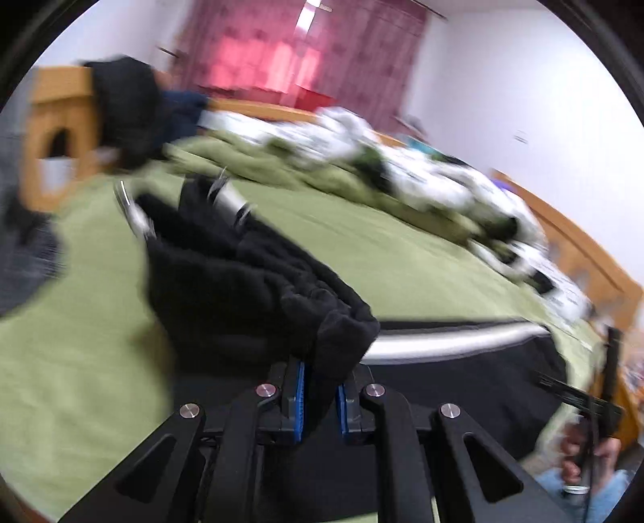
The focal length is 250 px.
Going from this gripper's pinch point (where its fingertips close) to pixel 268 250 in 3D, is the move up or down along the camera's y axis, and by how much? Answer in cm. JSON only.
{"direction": "up", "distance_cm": 5.0}

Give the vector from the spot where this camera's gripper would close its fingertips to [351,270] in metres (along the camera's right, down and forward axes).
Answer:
(0.063, -0.051, 0.336)

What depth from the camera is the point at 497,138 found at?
1.277 meters

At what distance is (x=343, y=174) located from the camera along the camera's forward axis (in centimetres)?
76.9

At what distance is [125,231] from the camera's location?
37.9cm

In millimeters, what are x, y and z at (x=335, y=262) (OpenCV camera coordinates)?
(34, -32, 472)

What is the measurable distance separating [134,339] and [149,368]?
0.046 metres

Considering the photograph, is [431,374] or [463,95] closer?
[431,374]

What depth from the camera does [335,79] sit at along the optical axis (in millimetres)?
1768

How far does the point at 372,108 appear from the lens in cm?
203.5

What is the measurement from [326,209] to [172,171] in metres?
0.545

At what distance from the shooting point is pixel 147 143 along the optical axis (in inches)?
22.28

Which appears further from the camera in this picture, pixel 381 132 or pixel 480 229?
pixel 381 132

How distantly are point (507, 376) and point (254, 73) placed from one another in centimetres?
255.8

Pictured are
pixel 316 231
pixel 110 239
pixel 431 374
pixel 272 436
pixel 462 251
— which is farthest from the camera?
pixel 462 251

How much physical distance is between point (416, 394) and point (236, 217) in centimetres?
27.7

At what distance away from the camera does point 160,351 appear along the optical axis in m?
0.229

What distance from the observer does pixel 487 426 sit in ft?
0.776

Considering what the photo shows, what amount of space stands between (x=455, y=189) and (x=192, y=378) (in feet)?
2.867

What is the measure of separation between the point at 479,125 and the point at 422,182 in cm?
154.8

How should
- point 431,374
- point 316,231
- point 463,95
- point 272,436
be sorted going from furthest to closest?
point 463,95
point 316,231
point 431,374
point 272,436

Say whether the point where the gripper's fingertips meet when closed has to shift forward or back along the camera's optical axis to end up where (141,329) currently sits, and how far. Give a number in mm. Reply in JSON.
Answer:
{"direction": "forward", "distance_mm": 110}

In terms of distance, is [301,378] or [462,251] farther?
[462,251]

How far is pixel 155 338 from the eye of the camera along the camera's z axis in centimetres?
23.9

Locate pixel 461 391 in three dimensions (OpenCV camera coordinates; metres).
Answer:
(0.199, 0.155, 0.275)

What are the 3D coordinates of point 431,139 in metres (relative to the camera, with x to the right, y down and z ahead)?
(1.111, -1.372, 1.964)

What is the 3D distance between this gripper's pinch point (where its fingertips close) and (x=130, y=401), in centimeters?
20.9
